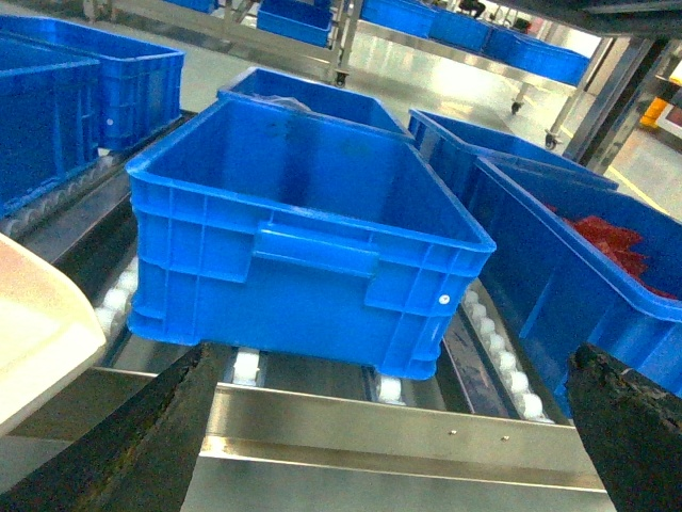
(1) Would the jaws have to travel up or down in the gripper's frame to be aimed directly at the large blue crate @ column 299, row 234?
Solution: In the gripper's own frame, the vertical direction toward the large blue crate @ column 299, row 234 is down.
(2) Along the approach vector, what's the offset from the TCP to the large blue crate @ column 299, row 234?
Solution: Only counting the approach direction, the large blue crate @ column 299, row 234 is forward of the fingertip plane by 23.1 cm.
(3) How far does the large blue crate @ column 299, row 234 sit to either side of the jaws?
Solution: The horizontal offset in the image from the tool tip to the large blue crate @ column 299, row 234 is 5.2 cm to the left.
